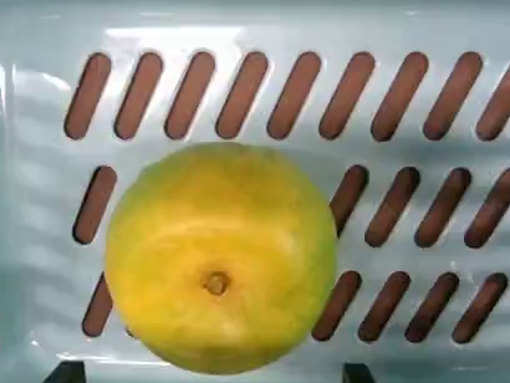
(1) How wide is the green apple @ (222,258), so I know how far to open the claw?
Solution: Something like 77 millimeters.
(2) I'd like the distance from the camera to the green apple @ (222,258).
Solution: Looks like 146 millimeters.
